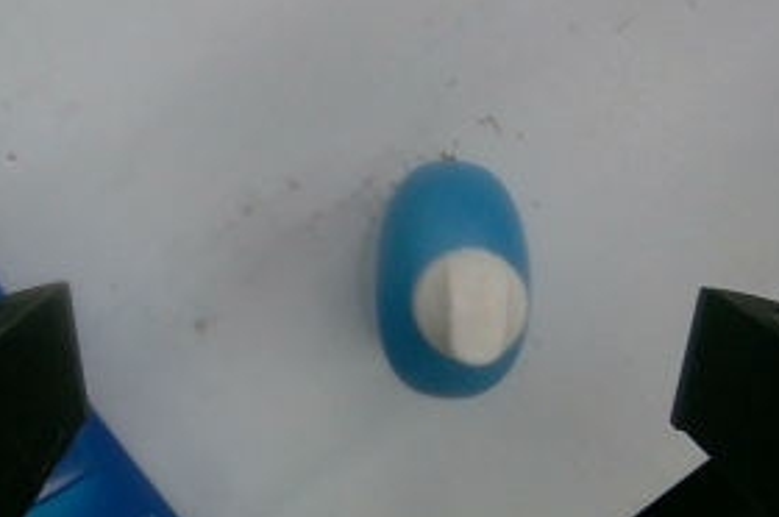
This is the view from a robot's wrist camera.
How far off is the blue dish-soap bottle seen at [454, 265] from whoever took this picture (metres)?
0.177 m

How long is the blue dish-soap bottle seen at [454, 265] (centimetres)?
8.2 cm

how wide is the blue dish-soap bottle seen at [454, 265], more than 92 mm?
no

